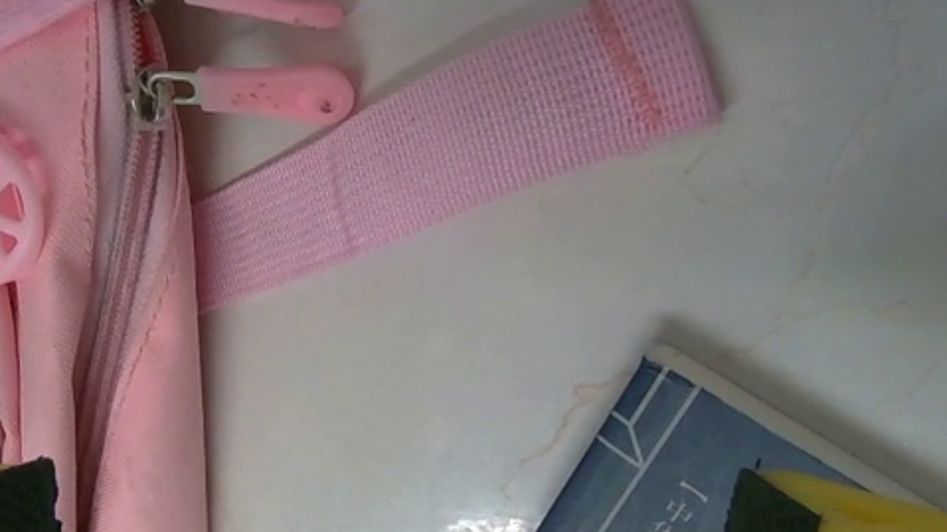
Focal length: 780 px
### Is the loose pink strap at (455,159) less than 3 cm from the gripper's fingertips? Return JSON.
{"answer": false}

